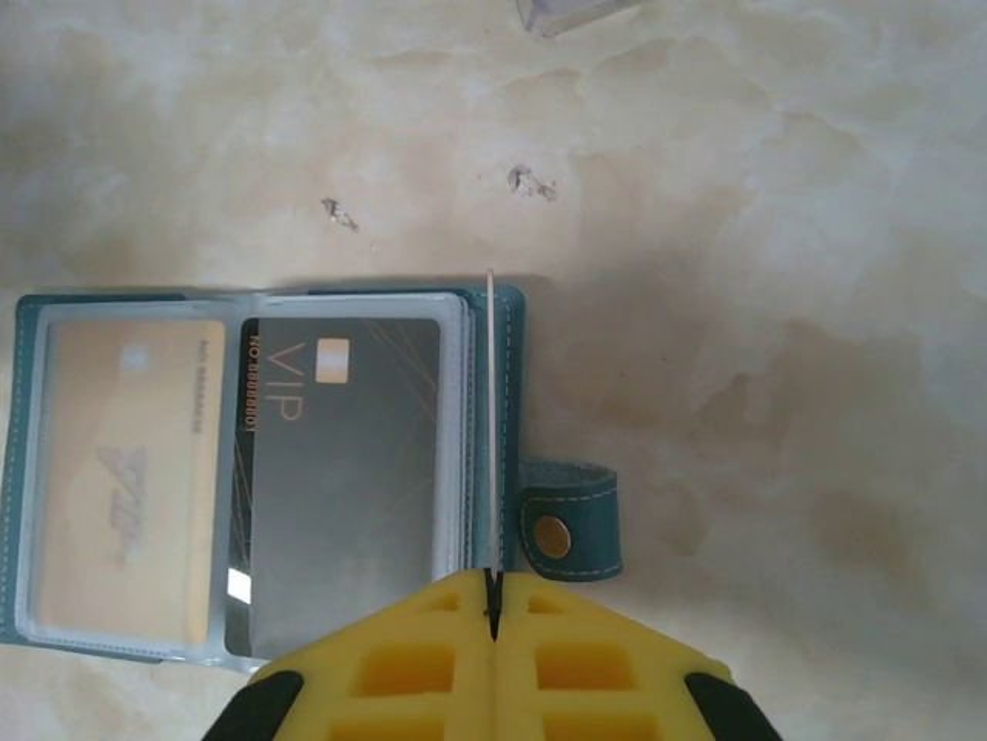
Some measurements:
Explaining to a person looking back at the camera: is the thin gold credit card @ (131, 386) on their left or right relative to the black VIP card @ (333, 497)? right
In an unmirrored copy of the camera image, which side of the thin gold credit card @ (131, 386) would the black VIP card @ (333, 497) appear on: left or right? right
